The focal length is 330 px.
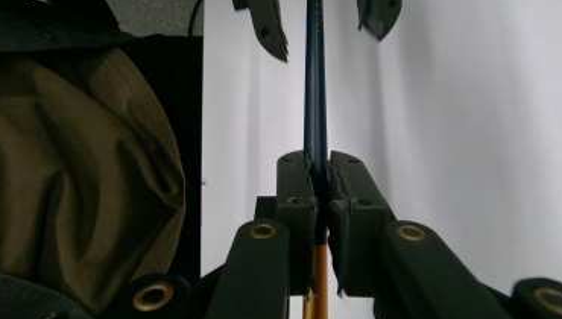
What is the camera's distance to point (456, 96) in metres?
0.208

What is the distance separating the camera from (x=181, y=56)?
0.366m

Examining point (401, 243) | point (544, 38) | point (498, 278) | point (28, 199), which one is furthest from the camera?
point (28, 199)

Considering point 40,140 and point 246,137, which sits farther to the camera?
point 40,140

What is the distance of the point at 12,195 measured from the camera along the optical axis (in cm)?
25.5

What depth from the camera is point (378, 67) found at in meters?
0.220

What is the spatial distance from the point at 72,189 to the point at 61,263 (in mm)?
61

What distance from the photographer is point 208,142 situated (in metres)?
0.224

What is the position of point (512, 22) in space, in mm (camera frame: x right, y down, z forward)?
(154, -92, 215)

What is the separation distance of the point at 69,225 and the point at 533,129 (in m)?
0.344

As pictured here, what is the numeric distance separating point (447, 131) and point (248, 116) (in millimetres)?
128

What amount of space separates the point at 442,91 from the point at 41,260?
1.085ft

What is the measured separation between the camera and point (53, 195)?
0.271 metres

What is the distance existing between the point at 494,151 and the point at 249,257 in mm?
192

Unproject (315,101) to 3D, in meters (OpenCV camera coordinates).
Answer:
(0.010, -0.017, 0.097)

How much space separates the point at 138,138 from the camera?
32.9cm

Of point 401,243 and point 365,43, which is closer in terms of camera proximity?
point 401,243

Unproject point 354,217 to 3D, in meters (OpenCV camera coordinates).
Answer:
(0.016, 0.013, 0.071)

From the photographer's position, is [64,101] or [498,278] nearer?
[498,278]

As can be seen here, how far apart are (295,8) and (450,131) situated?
0.138 metres

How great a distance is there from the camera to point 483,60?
0.693 feet

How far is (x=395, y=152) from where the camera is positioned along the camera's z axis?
205 mm

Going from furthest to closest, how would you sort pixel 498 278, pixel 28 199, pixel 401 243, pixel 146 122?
pixel 146 122, pixel 28 199, pixel 498 278, pixel 401 243
